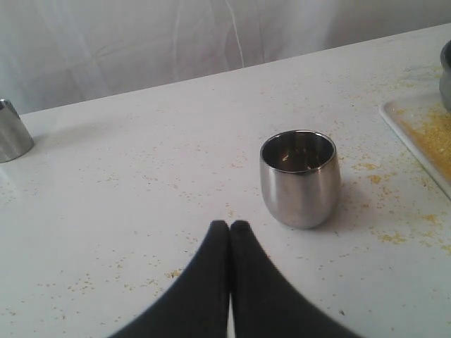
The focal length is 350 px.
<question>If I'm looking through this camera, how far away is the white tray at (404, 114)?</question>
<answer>0.456 meters</answer>
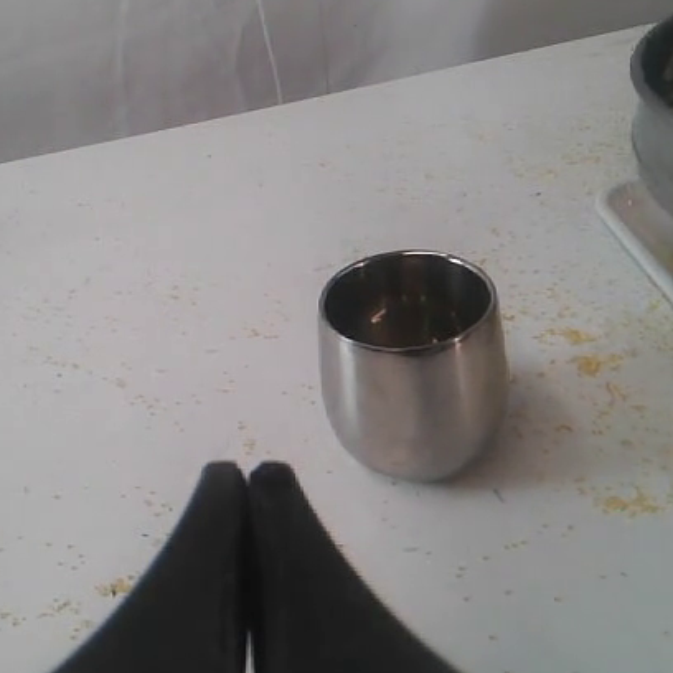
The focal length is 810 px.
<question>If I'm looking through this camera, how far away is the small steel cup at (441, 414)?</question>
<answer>0.294 meters</answer>
